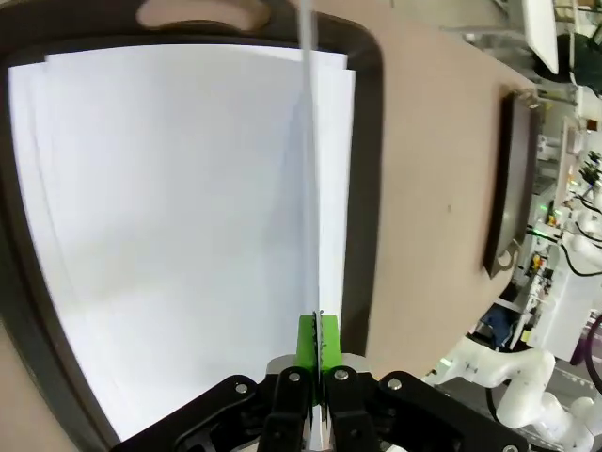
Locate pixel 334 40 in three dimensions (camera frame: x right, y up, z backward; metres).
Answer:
(0.022, 0.149, -0.224)

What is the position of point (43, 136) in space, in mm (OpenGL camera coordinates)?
(-132, 53, -130)

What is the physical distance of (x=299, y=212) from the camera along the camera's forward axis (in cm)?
26.3

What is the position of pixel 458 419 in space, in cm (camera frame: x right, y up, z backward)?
(4.3, -5.0, -7.9)

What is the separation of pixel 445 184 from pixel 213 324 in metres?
0.348

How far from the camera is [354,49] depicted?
23.7 cm

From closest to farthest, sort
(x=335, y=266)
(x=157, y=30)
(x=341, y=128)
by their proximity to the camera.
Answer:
1. (x=157, y=30)
2. (x=341, y=128)
3. (x=335, y=266)

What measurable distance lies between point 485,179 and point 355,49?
0.417 m

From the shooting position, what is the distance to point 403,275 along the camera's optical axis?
41.4 cm

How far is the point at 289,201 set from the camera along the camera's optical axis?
0.831 ft

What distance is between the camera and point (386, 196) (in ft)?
1.111

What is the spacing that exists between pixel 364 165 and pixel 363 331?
16.8cm

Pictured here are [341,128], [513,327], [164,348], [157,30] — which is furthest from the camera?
[513,327]

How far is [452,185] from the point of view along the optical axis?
0.446 metres

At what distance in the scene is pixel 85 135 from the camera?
0.145 m

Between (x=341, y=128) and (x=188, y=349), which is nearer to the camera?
(x=188, y=349)

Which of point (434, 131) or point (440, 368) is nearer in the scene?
point (434, 131)

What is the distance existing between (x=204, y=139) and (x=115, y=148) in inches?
2.17

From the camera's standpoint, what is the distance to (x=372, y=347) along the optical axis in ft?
1.374

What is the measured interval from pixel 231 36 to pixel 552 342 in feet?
8.705

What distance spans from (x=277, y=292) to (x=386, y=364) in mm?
280

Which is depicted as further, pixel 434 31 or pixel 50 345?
pixel 434 31

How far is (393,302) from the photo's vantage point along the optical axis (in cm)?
41.7
